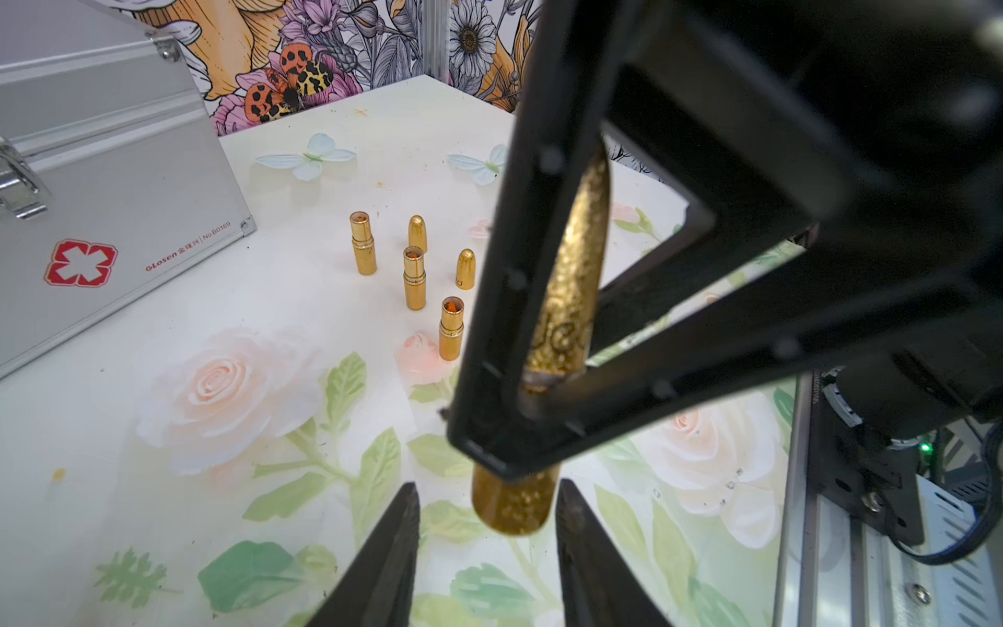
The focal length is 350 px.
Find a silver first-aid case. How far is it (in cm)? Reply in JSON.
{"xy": [123, 201], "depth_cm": 26.5}
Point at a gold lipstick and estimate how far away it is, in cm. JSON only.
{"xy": [363, 244], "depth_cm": 32.9}
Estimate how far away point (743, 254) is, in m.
0.073
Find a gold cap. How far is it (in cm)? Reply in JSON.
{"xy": [468, 262], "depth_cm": 33.6}
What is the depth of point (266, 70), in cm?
52.2
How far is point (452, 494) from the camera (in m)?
0.239
